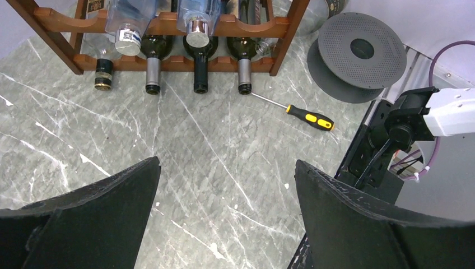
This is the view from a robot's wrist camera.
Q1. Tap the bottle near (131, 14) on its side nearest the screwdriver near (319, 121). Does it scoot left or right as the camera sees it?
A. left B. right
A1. A

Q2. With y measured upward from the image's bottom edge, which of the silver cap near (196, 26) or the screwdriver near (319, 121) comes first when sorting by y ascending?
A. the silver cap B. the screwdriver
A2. B

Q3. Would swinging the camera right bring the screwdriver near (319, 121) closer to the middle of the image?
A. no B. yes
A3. B

